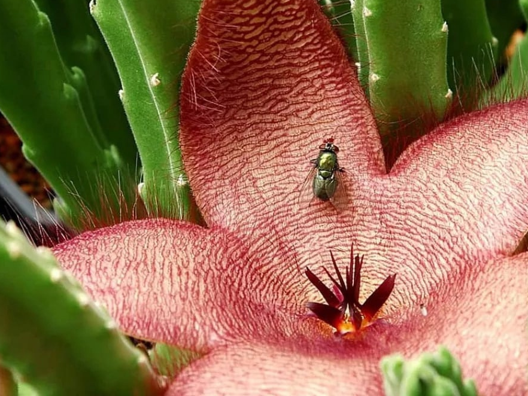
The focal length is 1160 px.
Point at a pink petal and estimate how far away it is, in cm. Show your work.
Location: (178, 283)
Opposite edges: (54, 250), (294, 310)
Size in pixels = sqrt((294 - 54)^2 + (310 - 250)^2) = 247 px
Actual size ≈ 3.4 cm
Depth = focal length * actual size / size in pixels = 1160 * 3.4 / 247 = 16.0 cm
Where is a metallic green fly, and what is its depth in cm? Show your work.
Location: (327, 176)
Opposite edges: (324, 142), (336, 208)
Size in pixels = sqrt((336 - 324)^2 + (208 - 142)^2) = 67 px
Actual size ≈ 1.0 cm
Depth = focal length * actual size / size in pixels = 1160 * 1.0 / 67 = 17.3 cm
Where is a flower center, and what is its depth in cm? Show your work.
Location: (348, 297)
Opposite edges: (306, 304), (393, 290)
Size in pixels = sqrt((393 - 306)^2 + (304 - 290)^2) = 88 px
Actual size ≈ 1.2 cm
Depth = focal length * actual size / size in pixels = 1160 * 1.2 / 88 = 15.8 cm
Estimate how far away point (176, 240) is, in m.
0.17
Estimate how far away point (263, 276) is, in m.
0.17
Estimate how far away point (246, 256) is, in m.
0.17
